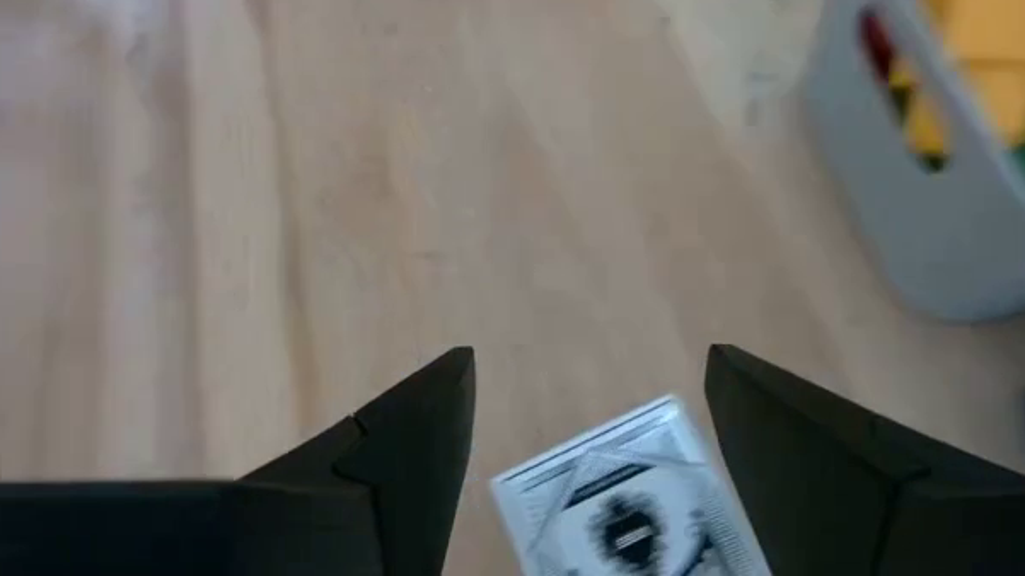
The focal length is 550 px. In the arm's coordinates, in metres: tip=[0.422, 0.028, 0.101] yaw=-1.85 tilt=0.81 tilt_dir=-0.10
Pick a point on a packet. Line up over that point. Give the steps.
Packet: at (628, 500)
Where the gripper would land: (612, 428)
Offset right in the picture ≈ 0.004 m
Offset up in the picture ≈ -0.021 m
Picture right, in the arm's axes = (cos(yaw), sin(yaw)) = (cos(-1.85), sin(-1.85)) = (-0.276, -0.961)
Picture up, in the arm's axes = (-sin(yaw), cos(yaw)) = (0.961, -0.276)
Move = offset right * picture right + offset up * picture up = 0.004 * (-0.276, -0.961) + (-0.021) * (0.961, -0.276) = (-0.021, 0.002) m
Target = tip + move = (0.422, 0.028) + (-0.021, 0.002) = (0.401, 0.030) m
Distance to move = sqrt((-0.021)^2 + 0.002^2) = 0.021 m
Lined up before the move (within 0.02 m)? 0.021 >= 0.02, so no
